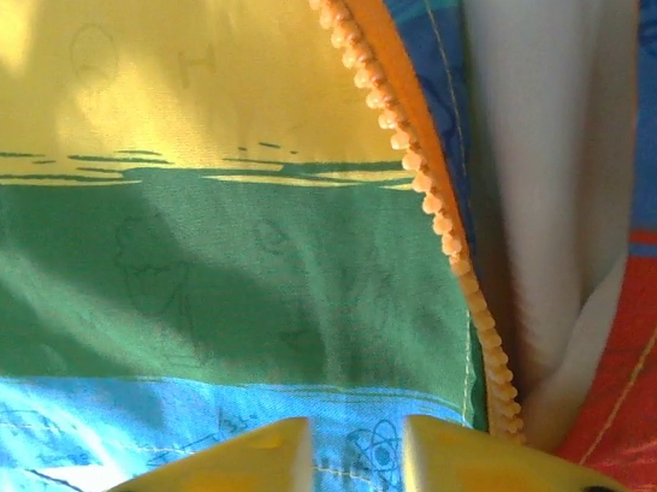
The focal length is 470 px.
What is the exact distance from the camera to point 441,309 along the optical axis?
0.297 feet

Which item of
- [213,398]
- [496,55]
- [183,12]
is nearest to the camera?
[496,55]

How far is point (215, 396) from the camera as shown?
0.11 m

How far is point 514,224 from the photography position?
76 mm

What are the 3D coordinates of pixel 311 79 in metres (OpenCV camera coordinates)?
(-0.003, -0.030, 0.086)

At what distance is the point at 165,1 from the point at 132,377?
85 millimetres

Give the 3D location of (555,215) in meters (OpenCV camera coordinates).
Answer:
(0.036, -0.005, 0.074)

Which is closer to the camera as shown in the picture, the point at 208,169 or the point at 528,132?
the point at 528,132

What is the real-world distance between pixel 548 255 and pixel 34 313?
117mm

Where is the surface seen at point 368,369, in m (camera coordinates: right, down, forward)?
(0.009, 0.027, 0.102)

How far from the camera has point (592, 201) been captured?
0.241 feet

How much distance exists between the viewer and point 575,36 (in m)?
0.07

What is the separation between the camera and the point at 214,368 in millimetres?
111

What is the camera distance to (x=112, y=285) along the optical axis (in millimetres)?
109

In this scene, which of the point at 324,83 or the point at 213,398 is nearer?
the point at 324,83

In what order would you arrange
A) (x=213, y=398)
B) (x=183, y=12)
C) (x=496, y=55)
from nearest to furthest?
(x=496, y=55), (x=183, y=12), (x=213, y=398)

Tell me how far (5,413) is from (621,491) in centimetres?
14.9

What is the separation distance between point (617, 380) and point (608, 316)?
12 millimetres

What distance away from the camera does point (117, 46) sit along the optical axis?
0.10m

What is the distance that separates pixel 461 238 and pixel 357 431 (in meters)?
0.06

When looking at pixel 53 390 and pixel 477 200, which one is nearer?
pixel 477 200

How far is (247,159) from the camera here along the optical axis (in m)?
0.09

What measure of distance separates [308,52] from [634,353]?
7.8 centimetres
